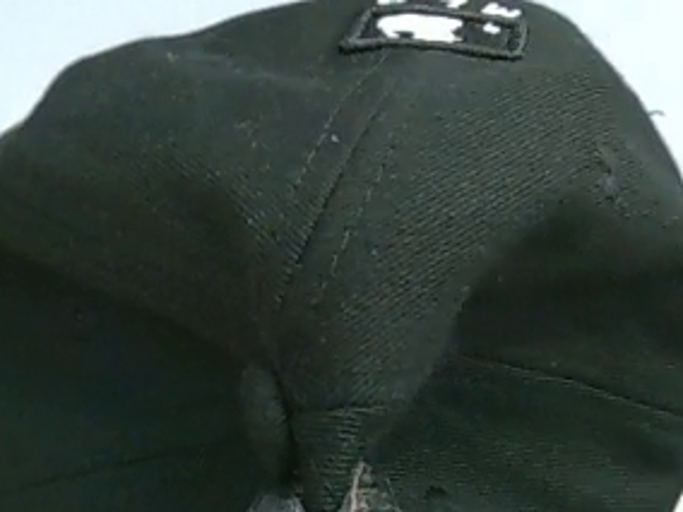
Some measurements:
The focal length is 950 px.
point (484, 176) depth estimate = 13.9 centimetres
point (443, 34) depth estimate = 15.6 centimetres
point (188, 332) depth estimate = 14.3 centimetres
